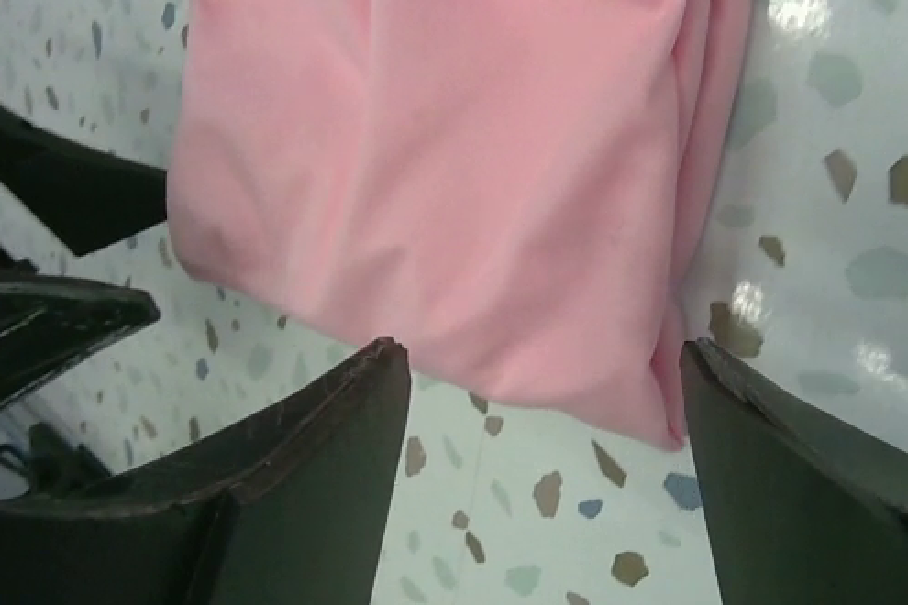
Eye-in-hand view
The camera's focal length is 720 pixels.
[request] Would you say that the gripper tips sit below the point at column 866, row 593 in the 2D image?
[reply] no
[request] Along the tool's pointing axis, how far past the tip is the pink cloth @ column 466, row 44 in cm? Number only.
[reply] 11.7
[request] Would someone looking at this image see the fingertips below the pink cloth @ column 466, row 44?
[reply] yes
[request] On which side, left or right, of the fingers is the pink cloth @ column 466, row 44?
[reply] left
